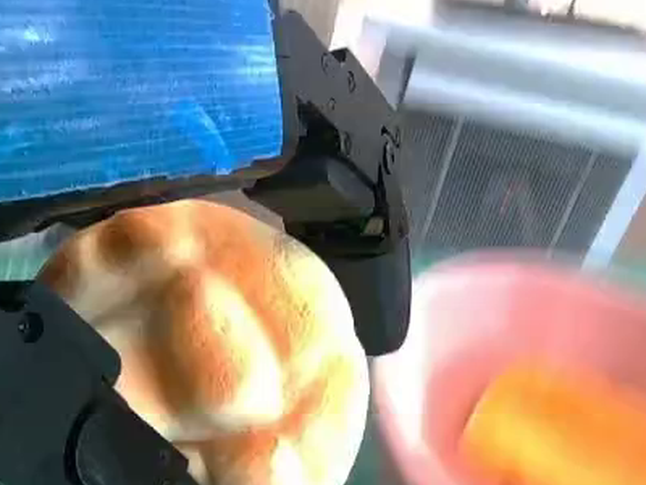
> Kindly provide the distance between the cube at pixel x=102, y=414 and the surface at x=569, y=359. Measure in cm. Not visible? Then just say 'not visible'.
not visible
> what is distance of the surface at x=414, y=327 to the camera
Measure in cm.
31
> So how far away from us is the surface at x=629, y=120 in this picture (cm)?
111
